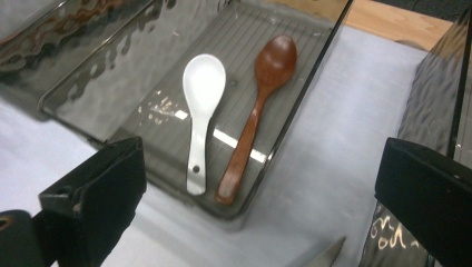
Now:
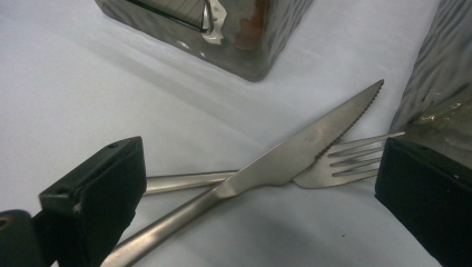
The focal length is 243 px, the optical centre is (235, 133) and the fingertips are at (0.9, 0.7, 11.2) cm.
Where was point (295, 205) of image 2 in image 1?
out of view
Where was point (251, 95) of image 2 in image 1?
[229, 245]
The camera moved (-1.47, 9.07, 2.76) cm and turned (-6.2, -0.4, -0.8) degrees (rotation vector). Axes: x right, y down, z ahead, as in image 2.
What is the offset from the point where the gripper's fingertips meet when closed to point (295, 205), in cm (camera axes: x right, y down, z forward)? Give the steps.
Match in image 1: out of view, so can't triangulate
Estimated depth ~ 13.7 cm
Right of the camera = (x - centre x) * depth / focal length = (295 - 235) * 13.7 / 243 = 3.4 cm
Down from the camera = (y - centre y) * depth / focal length = (205 - 133) * 13.7 / 243 = 4.1 cm
From the fingertips = (right, down, depth) - fingertips = (3.4, 4.1, 13.7) - (0.9, 0.7, 11.2) = (2.5, 3.4, 2.5) cm
Between the fingers? no
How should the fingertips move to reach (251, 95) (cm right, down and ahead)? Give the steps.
Match in image 1: (229, 245)
Lens distortion: small
Without the rotation = (229, 245) rotated by (6.2, 0.4, 0.8) degrees = (230, 214)
Disparity in y = 214 - 95 = 119 px
Pixels from centre = 214 - 133 = 81 px
Depth = (focal length * move down - pixels from centre * move ahead) / disparity = (243 * 9.07 - 81 * 2.76) / 119 = (2204.01 - 223.56) / 119 = 1980.45 / 119 = 16.6 cm
Right of the camera = (x - centre x) * depth / focal length = (251 - 235) * 16.6 / 243 = 1.1 cm
Down from the camera = (y - centre y) * depth / focal length = (95 - 133) * 16.6 / 243 = -2.6 cm
From the fingertips = (right, down, depth) - fingertips = (1.1, -2.6, 16.6) - (0.9, 0.7, 11.2) = (0.2, -3.3, 5.4) cm
Between the fingers? no
